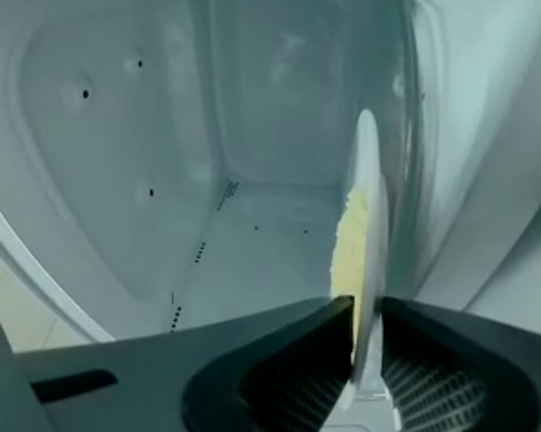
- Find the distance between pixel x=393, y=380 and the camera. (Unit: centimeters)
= 9.4
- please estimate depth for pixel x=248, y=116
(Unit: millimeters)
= 329
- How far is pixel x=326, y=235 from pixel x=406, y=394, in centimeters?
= 26.1
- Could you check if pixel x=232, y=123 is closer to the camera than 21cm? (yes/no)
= no
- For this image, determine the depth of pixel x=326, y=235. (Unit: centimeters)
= 34.2
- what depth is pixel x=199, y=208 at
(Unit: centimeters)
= 34.2
